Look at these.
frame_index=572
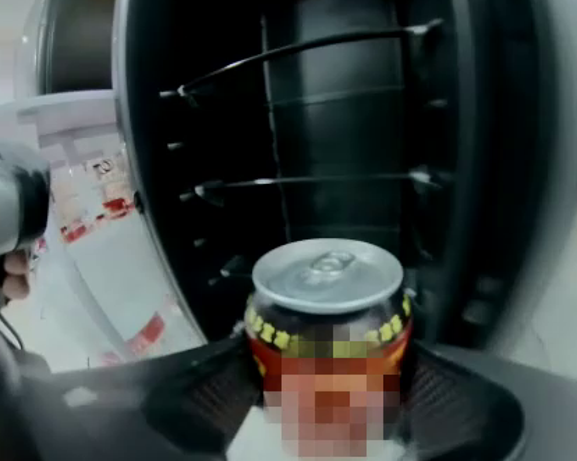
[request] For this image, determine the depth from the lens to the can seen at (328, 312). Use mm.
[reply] ~63 mm
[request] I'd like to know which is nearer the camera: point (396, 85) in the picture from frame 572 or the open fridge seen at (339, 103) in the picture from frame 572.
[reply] point (396, 85) in the picture from frame 572
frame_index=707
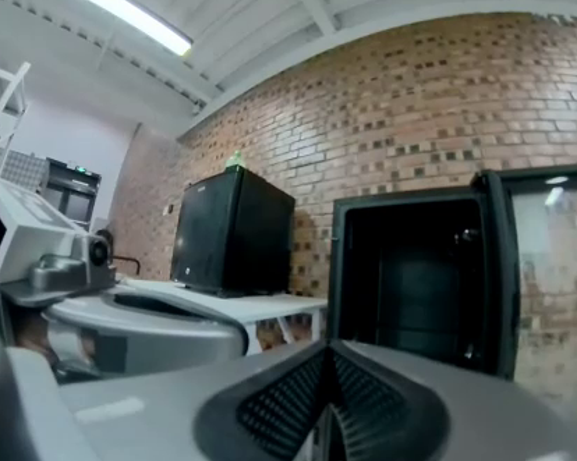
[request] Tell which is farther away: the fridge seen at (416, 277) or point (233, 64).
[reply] point (233, 64)
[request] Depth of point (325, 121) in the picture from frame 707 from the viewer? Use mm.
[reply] ~1149 mm
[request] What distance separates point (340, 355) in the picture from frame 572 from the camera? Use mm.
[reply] ~59 mm
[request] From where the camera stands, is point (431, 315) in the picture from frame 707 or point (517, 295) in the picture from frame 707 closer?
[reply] point (517, 295) in the picture from frame 707
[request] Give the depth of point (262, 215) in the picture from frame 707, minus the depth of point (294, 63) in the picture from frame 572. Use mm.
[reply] 499 mm
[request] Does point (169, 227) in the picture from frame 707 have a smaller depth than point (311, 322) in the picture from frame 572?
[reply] no
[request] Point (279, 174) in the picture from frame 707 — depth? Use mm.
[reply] ~1270 mm
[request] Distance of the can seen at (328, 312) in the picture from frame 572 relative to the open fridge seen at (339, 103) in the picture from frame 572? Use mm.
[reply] ~436 mm
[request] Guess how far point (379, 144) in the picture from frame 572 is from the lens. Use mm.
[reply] ~374 mm
